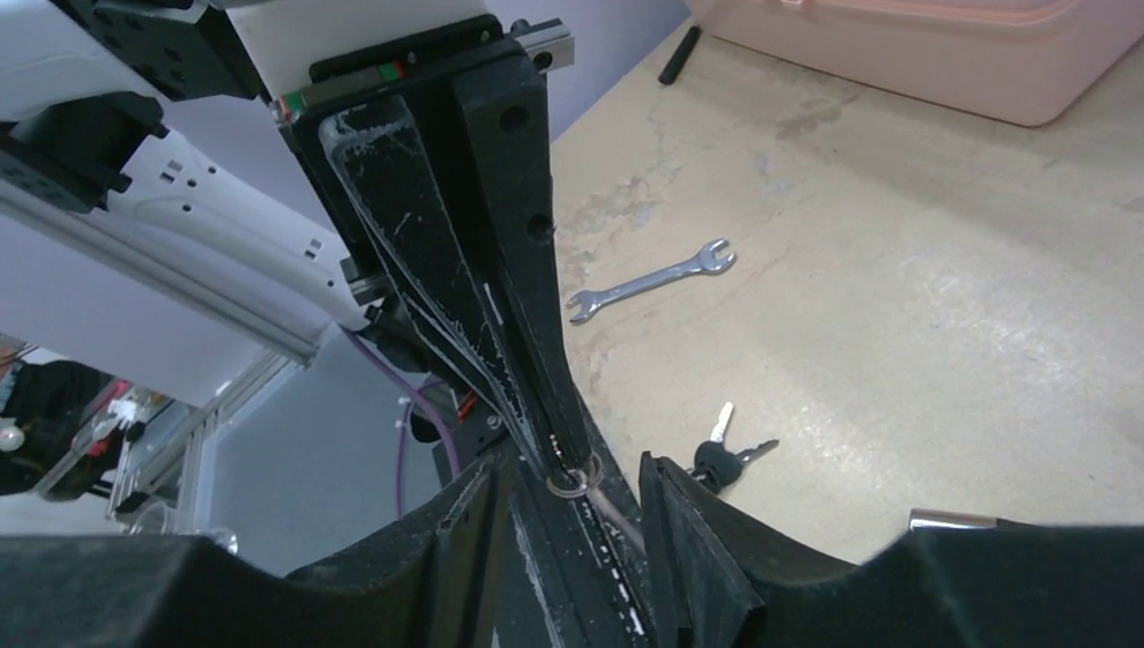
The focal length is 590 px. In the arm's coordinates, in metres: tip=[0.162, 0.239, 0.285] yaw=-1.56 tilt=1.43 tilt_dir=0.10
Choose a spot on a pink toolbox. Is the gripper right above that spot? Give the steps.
Pink toolbox: pixel (1003, 60)
Going straight down, the gripper lands at: (839, 595)
Offset right in the image ≈ 0.184 m
Offset up in the image ≈ 0.284 m
Image right, in the arm's axes = (cos(yaw), sin(yaw)) = (cos(-1.56), sin(-1.56)) = (0.011, -1.000)
Image up, in the arm's axes = (-sin(yaw), cos(yaw)) = (1.000, 0.011)
Move = offset right × image right + offset up × image up = 0.184 × (0.011, -1.000) + 0.284 × (1.000, 0.011) = (0.286, -0.181) m
Target = tip + move = (0.162, 0.239) + (0.286, -0.181) = (0.448, 0.058) m
Length of the move = √(0.286² + (-0.181)²) = 0.338 m
Lined up (within 0.02 m)? 0.338 ≥ 0.02, so no
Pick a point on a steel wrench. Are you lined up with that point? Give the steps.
Steel wrench: pixel (704, 263)
Going straight down, the gripper lands at: (839, 595)
Offset right in the image ≈ -0.050 m
Offset up in the image ≈ 0.275 m
Image right, in the arm's axes = (cos(yaw), sin(yaw)) = (cos(-1.56), sin(-1.56)) = (0.011, -1.000)
Image up, in the arm's axes = (-sin(yaw), cos(yaw)) = (1.000, 0.011)
Move = offset right × image right + offset up × image up = -0.050 × (0.011, -1.000) + 0.275 × (1.000, 0.011) = (0.274, 0.053) m
Target = tip + move = (0.162, 0.239) + (0.274, 0.053) = (0.436, 0.292) m
Length of the move = √(0.274² + 0.053²) = 0.279 m
Lined up (within 0.02 m)? 0.279 ≥ 0.02, so no
